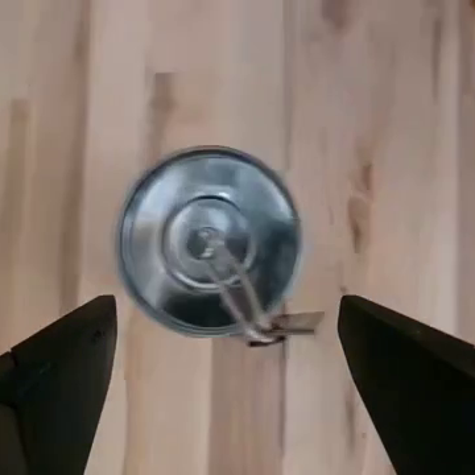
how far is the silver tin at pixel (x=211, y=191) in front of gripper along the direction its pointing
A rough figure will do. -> 3 inches
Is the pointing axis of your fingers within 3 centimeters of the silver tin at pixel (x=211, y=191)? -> yes
